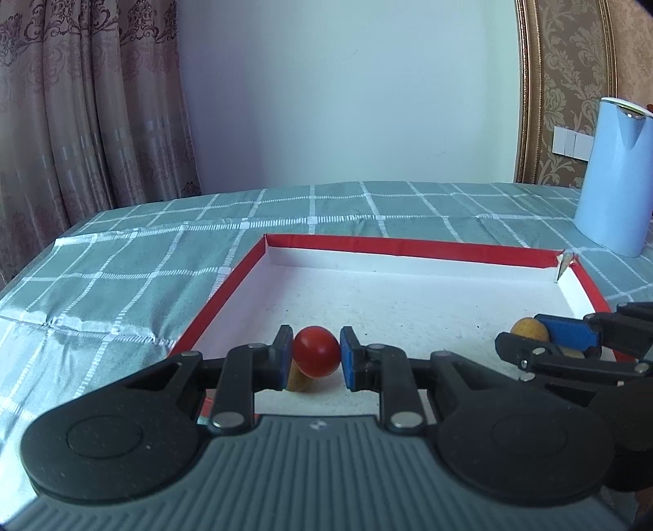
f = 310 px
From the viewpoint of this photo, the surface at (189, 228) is 40.4 cm away.
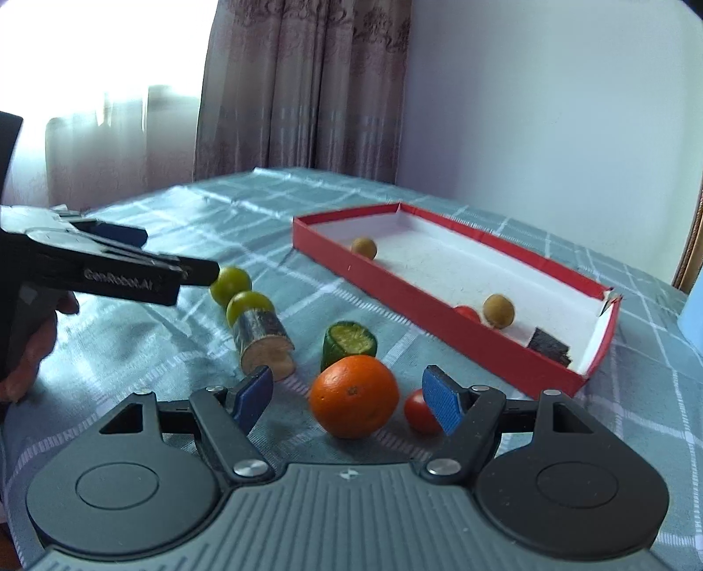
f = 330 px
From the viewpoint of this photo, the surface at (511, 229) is 54.2 cm away.
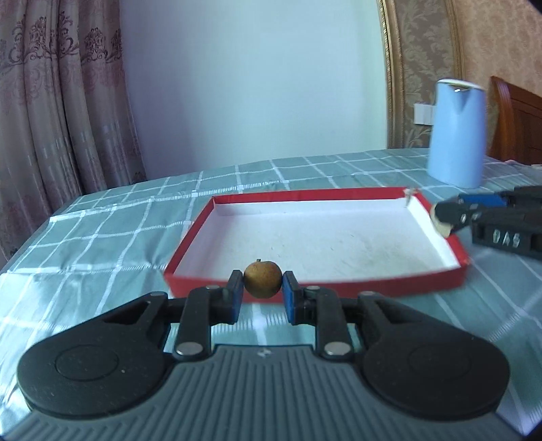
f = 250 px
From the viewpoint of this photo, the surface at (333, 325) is 7.2 cm away.
